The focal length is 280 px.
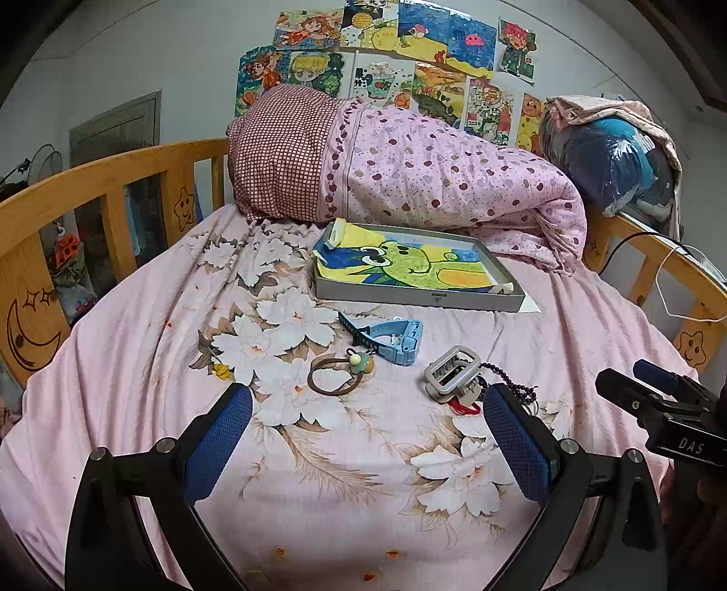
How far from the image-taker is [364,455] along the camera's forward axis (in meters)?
0.21

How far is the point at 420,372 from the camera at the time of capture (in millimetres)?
302

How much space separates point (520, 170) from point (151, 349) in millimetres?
739

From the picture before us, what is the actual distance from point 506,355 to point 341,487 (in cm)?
27.1

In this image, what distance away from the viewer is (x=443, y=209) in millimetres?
560

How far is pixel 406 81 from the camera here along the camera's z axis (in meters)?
0.94

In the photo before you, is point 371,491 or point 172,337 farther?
point 172,337

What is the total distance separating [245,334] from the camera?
310 mm

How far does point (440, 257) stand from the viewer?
0.57 meters

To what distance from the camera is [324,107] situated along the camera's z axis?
57.4 cm

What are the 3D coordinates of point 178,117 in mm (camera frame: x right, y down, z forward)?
(-923, -933, 912)

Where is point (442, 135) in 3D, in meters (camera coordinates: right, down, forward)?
(0.194, -0.429, 0.588)

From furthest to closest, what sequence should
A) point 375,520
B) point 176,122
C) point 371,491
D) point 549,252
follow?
point 176,122
point 549,252
point 371,491
point 375,520

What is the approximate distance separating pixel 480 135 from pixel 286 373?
4.524 feet

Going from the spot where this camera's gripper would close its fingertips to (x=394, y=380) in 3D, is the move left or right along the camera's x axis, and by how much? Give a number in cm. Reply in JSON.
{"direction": "right", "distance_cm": 3.1}

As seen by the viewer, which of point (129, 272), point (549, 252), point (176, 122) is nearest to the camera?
point (129, 272)

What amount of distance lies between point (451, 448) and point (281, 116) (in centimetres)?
74.3

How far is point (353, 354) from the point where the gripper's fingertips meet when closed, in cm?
17.7

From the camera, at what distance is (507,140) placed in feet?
3.61

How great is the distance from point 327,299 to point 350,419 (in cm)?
20.6

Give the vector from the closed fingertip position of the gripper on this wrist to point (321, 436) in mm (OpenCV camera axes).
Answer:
(-37, 76, 87)

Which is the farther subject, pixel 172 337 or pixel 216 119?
pixel 216 119

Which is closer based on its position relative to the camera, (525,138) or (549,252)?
(549,252)

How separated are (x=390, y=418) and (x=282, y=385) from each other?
0.11m

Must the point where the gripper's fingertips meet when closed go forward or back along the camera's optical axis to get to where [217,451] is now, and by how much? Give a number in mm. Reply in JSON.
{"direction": "back", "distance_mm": 54}

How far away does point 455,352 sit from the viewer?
288 mm

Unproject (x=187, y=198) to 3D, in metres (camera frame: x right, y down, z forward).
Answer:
(-0.403, -0.243, 0.507)
